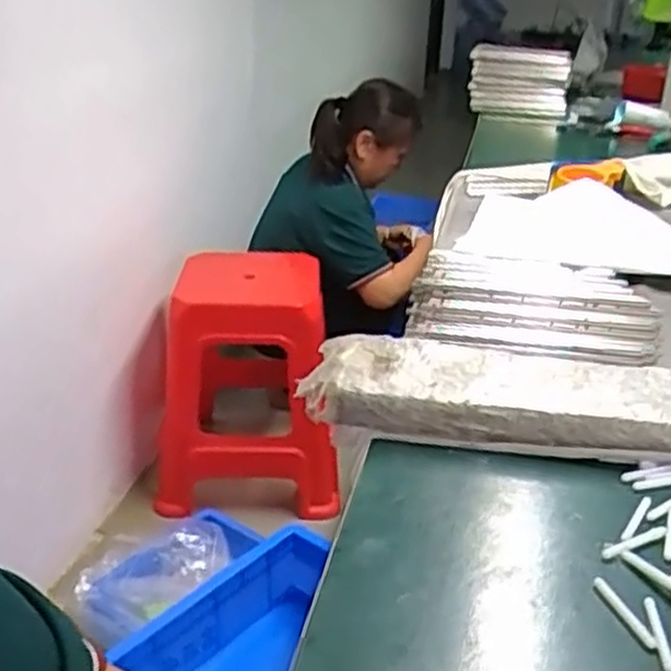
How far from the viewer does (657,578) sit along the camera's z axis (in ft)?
1.757

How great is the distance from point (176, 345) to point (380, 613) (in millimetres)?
1145

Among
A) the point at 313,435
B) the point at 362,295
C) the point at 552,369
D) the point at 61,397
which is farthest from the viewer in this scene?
the point at 362,295

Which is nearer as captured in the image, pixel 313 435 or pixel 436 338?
pixel 436 338

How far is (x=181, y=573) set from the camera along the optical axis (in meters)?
1.379

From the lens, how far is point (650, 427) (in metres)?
0.662

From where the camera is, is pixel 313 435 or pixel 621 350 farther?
pixel 313 435

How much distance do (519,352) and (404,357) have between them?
106mm

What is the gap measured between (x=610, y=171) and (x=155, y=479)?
1.071 metres

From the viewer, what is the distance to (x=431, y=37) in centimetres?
276.8

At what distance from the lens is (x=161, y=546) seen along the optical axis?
4.540 ft

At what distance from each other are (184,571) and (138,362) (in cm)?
45.2

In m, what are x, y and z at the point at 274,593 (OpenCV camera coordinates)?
(-0.079, 0.337, 1.050)

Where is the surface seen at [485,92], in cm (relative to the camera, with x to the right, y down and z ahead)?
(36.7, -59.4, 201.5)

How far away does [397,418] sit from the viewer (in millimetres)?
676

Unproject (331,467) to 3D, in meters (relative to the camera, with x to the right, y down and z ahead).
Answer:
(-0.008, 0.275, 1.691)

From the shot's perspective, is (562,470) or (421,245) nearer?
(562,470)

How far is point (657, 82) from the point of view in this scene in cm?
232.8

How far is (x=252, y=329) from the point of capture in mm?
1500

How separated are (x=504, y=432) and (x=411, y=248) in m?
1.397

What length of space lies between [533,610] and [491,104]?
1732 mm

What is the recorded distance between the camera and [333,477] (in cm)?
169.7

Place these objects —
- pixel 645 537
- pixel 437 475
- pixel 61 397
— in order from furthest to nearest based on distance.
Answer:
pixel 61 397 → pixel 437 475 → pixel 645 537
